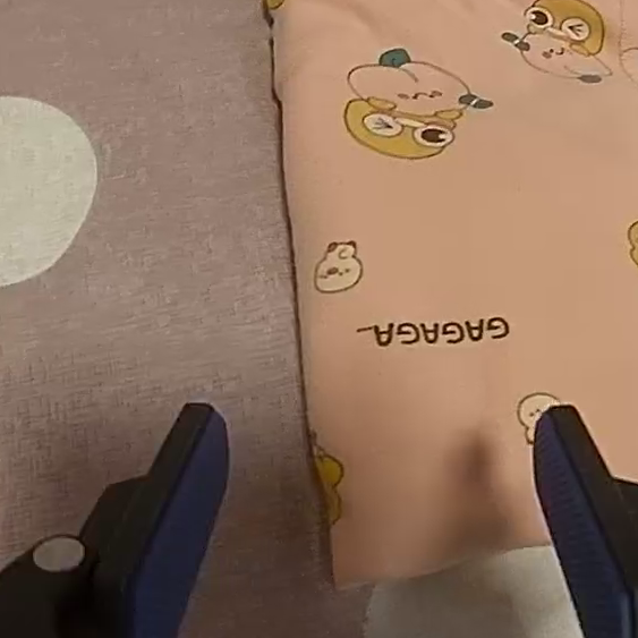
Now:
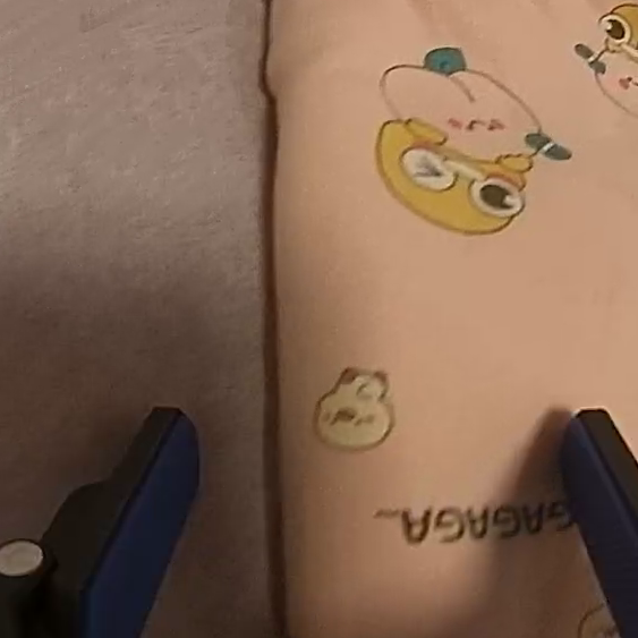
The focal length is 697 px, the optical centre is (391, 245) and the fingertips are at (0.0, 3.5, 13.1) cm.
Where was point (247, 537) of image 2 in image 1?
[285, 377]
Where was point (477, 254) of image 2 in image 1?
[420, 171]
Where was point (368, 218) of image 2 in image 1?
[341, 157]
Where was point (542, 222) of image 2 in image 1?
[469, 148]
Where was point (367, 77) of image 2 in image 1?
[336, 76]
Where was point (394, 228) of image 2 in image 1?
[360, 160]
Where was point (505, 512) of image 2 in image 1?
[452, 326]
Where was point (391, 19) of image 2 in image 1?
[350, 37]
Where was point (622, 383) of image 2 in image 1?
[541, 246]
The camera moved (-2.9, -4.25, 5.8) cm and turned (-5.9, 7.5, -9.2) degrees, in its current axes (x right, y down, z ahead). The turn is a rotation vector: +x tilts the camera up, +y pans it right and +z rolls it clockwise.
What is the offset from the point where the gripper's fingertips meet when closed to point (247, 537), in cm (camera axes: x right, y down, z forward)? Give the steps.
Match in image 1: (285, 377)
Lens distortion: too large to triangulate
Depth ≈ 11.4 cm
Right of the camera ≈ -2.5 cm
Down from the camera ≈ 5.2 cm
Offset = (right, down, depth) - fingertips = (-2.5, 5.2, 11.4) - (0.0, 3.5, 13.1) = (-2.5, 1.7, -1.7) cm
Between the fingers? maybe
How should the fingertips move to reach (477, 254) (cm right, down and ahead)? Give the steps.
Match in image 1: (420, 171)
Lens distortion: small
With the camera's turn undone = (420, 171) rotated by (5.9, -7.5, 9.2) degrees = (346, 96)
Disparity in y = 96 - 254 = -158 px
Pixels from centre = 96 - 245 = -149 px
Depth = (focal length * move down - pixels from centre * move ahead) / disparity = (697 * (-4.25) - (-149) * 5.8) / (-158) = (-2962.25 - (-864.2)) / (-158) = -2098.05 / (-158) = 13.3 cm
Right of the camera = (x - centre x) * depth / focal length = (477 - 391) * 13.3 / 697 = 1.6 cm
Down from the camera = (y - centre y) * depth / focal length = (254 - 245) * 13.3 / 697 = 0.2 cm
Offset = (right, down, depth) - fingertips = (1.6, 0.2, 13.3) - (0.0, 3.5, 13.1) = (1.6, -3.3, 0.2) cm
Between the fingers? no
